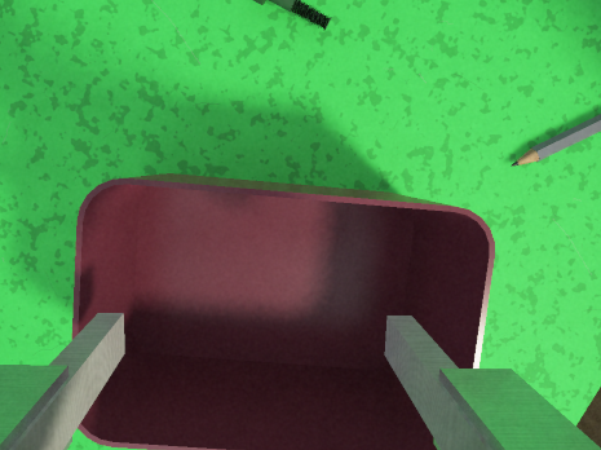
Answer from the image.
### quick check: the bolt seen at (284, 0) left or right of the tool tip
Right

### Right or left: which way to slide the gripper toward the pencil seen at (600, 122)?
Right

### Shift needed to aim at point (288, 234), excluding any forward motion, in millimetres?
Right by 18 mm, then up by 18 mm

